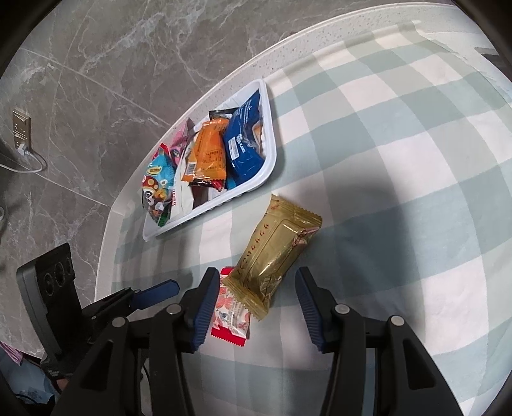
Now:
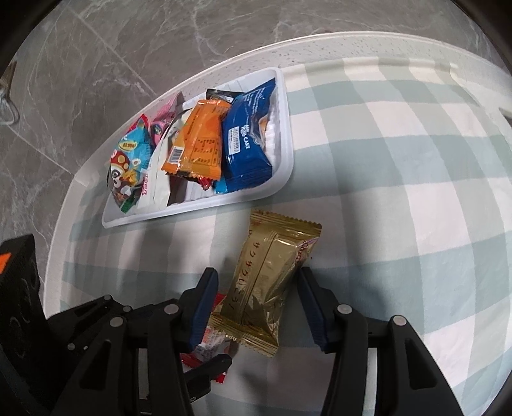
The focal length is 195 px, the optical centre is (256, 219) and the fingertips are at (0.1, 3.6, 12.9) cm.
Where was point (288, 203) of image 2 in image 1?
[284, 187]
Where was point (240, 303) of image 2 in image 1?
[244, 270]
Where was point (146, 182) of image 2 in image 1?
[174, 195]
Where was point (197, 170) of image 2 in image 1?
[208, 175]
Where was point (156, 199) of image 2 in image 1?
[183, 207]
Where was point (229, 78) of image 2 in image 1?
[225, 97]
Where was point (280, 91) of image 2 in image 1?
[263, 99]
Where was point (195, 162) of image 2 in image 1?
[205, 170]
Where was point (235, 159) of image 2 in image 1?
[237, 162]
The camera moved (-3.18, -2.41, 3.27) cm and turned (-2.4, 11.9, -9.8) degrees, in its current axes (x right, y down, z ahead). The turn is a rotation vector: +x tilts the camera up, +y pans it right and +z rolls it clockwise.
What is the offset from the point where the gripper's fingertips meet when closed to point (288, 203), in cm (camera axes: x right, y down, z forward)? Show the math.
Match in image 1: (284, 187)
Lens distortion: small
Without the rotation = (284, 187) rotated by (2.4, -11.9, 9.8) degrees = (249, 181)
Shift in x = 249 - 288 = -39 px
Pixels from centre = 249 - 256 = -7 px
Depth = (focal length * move right - pixels from centre * move ahead) / shift = (195 * (-3.18) - (-7) * 3.27) / (-39) = (-620.1 - (-22.89)) / (-39) = -597.21 / (-39) = 15.3 cm
Right of the camera = (x - centre x) * depth / focal length = (288 - 256) * 15.3 / 195 = 2.5 cm
Down from the camera = (y - centre y) * depth / focal length = (203 - 219) * 15.3 / 195 = -1.3 cm
From the fingertips = (right, down, depth) - fingertips = (2.5, -1.3, 15.3) - (0.1, 3.6, 12.9) = (2.4, -4.9, 2.4) cm
Would the fingertips close on that exact spot? no
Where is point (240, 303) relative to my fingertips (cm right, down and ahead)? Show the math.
Match in image 1: (244, 270)
Lens distortion: too large to triangulate
Estimated depth: about 11.0 cm
Right of the camera: about -1.0 cm
Down from the camera: about 5.0 cm
From the fingertips = (right, down, depth) - fingertips = (-1.0, 5.0, 11.0) - (0.1, 3.6, 12.9) = (-1.1, 1.4, -1.9) cm
Would the fingertips close on that exact spot? yes
